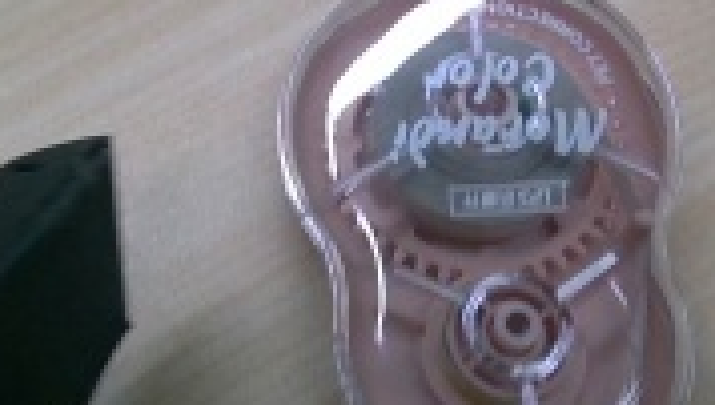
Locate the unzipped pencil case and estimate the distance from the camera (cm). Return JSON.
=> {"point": null, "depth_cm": null}
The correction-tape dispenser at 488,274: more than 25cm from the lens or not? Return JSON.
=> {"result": false}
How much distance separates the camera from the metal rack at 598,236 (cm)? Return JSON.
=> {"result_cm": null}
